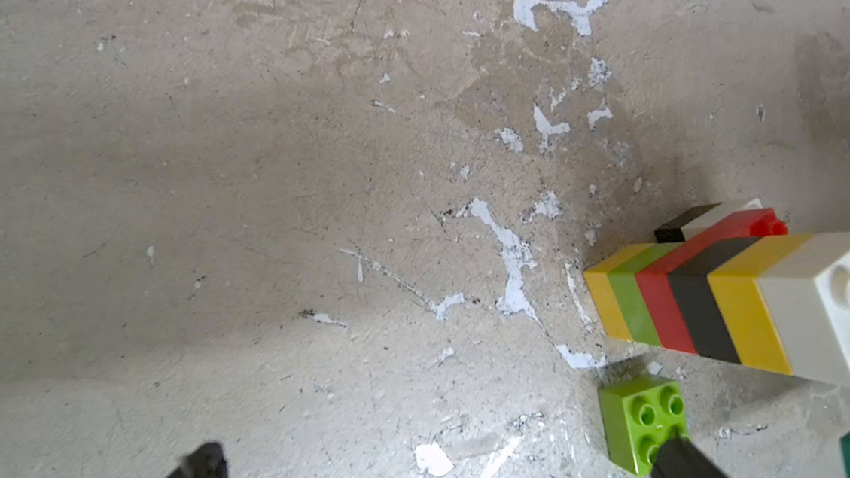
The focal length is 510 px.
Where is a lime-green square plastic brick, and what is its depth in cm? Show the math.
Location: (645, 418)
Edges: (605, 433), (685, 418)
Span in pixels = sqrt((685 - 605)**2 + (433 - 418)**2) = 81 px
Actual span ~ 3.6 cm
Depth = focal length * actual span / span in pixels = 510 * 3.6 / 81 = 22.7 cm
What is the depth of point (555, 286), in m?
0.24
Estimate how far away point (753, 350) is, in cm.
16.7
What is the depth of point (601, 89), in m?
0.27
